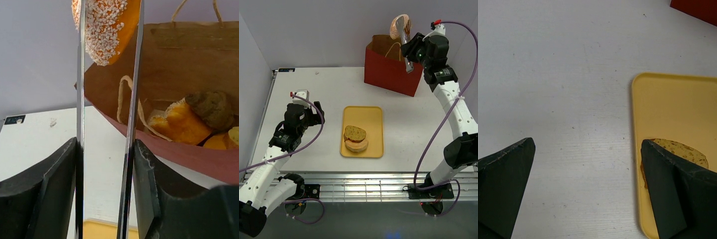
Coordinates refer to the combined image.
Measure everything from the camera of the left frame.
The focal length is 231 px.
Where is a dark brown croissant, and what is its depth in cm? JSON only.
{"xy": [211, 108], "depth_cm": 39.9}
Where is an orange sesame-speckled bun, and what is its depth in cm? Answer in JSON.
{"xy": [107, 14], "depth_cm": 14.3}
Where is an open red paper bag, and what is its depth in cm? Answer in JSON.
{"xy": [232, 162], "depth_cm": 26.4}
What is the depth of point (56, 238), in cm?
9.1
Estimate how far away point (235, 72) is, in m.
0.36
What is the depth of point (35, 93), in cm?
72.2
